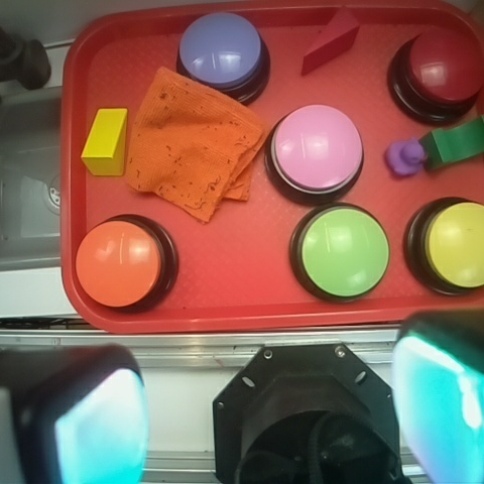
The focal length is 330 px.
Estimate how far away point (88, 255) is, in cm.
27.0
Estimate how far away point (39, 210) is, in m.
0.311
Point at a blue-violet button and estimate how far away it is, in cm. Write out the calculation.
Pixel: (222, 53)
Edge pixels: (184, 32), (267, 71)
Size in pixels = √((267 - 184)² + (71 - 32)²) = 92 px
Real size ≈ 8.1 cm
Depth = focal length · real size / size in pixels = 330 · 8.1 / 92 = 29.1 cm
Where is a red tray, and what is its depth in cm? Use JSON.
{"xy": [218, 297], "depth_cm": 29.8}
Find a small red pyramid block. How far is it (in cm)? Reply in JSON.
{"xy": [331, 41], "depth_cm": 28.7}
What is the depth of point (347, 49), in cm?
31.4
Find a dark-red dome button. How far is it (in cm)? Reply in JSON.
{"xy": [443, 67], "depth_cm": 27.7}
